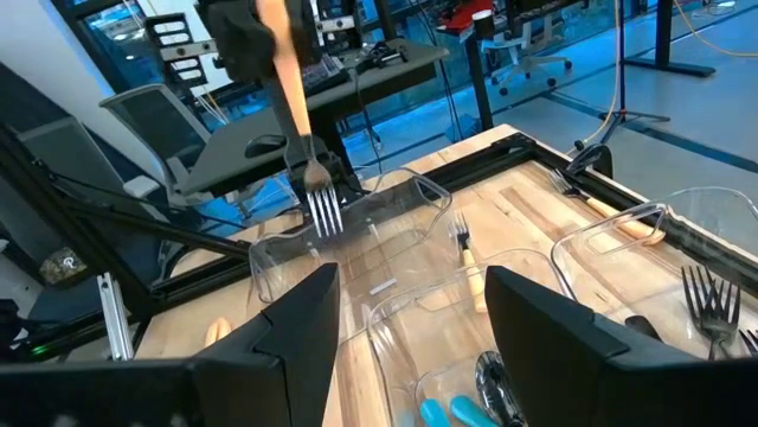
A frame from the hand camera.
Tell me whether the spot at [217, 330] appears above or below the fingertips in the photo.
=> below
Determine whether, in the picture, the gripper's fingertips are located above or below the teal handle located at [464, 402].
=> above
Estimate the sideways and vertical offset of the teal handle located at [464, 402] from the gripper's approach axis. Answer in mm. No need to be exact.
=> right 62 millimetres; down 235 millimetres
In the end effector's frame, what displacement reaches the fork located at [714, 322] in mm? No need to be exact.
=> right 285 millimetres; down 156 millimetres; forward 191 millimetres
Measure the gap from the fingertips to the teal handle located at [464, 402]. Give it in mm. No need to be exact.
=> 300 millimetres
